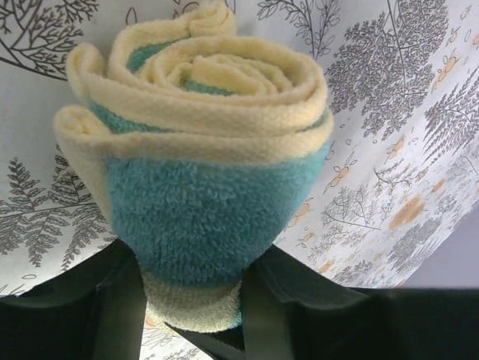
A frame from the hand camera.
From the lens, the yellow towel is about 0.085 m away.
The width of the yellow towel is 0.069 m.
